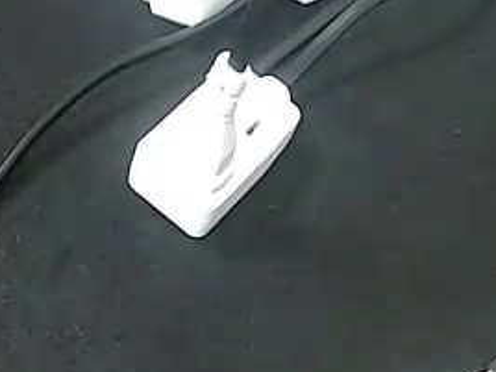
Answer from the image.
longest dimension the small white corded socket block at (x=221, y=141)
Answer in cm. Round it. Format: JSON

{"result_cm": 5}

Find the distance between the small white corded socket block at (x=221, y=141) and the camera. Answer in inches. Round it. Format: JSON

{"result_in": 9}

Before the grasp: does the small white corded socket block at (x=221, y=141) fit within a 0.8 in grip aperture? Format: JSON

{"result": false}

